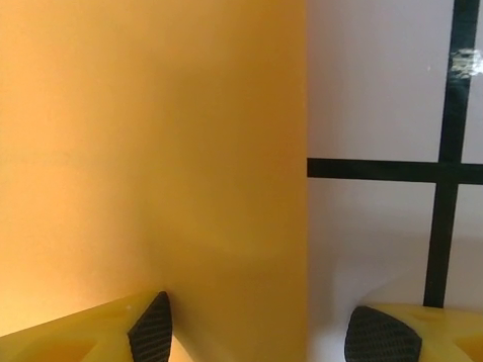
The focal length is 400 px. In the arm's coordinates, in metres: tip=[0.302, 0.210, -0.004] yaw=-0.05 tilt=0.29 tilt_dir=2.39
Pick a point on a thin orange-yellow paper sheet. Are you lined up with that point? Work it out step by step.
Thin orange-yellow paper sheet: at (123, 53)
Spot straight below the gripper: (271, 310)
Offset right in the image: about -0.023 m
Offset up in the image: about 0.059 m
Image right, in the arm's axes = (cos(yaw), sin(yaw)) = (cos(-0.05), sin(-0.05)) = (0.999, -0.050)
Image up, in the arm's axes = (-sin(yaw), cos(yaw)) = (0.050, 0.999)
Move = offset right * image right + offset up * image up = -0.023 * (0.999, -0.050) + 0.059 * (0.050, 0.999) = (-0.020, 0.060) m
Target = tip + move = (0.302, 0.210) + (-0.020, 0.060) = (0.282, 0.270) m
Distance to move = sqrt((-0.020)^2 + 0.060^2) = 0.063 m
Lined up (within 0.02 m)? 0.063 >= 0.02, so no
